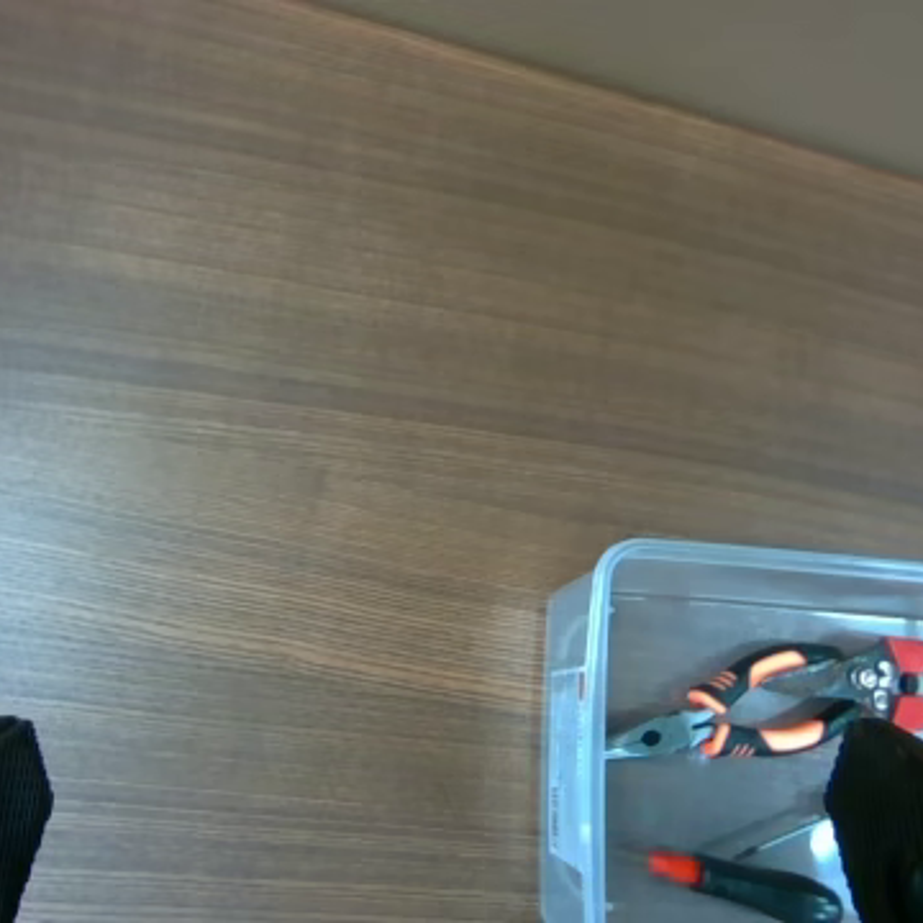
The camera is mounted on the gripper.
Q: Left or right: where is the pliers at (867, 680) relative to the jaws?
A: Right
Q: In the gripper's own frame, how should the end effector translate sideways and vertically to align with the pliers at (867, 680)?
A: Right by 0.221 metres, down by 0.222 metres
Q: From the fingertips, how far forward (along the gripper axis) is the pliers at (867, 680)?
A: 0.271 metres
